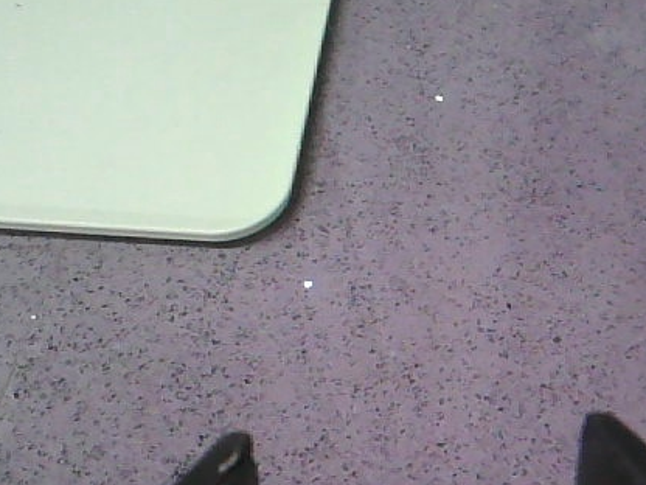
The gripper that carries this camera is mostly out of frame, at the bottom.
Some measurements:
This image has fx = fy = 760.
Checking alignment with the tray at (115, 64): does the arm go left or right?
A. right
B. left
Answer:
B
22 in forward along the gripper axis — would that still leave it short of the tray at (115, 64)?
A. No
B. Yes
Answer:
A
